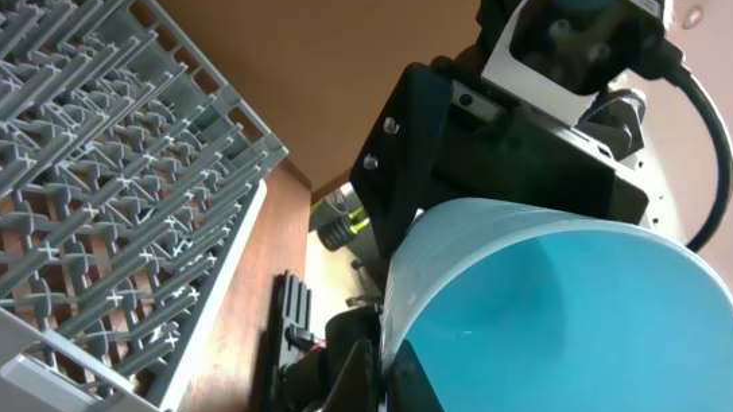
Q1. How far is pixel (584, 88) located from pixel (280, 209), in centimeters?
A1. 65.9 centimeters

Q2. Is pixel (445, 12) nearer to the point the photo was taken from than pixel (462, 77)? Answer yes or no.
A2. no

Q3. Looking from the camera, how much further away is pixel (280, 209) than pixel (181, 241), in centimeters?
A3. 26.6 centimeters

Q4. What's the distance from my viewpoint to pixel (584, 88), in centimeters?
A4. 17.9 centimeters

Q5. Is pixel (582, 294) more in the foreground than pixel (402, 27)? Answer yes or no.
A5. yes

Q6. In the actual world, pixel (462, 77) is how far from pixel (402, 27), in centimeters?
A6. 63.4 centimeters

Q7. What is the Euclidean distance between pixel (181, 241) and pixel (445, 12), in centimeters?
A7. 56.3 centimeters

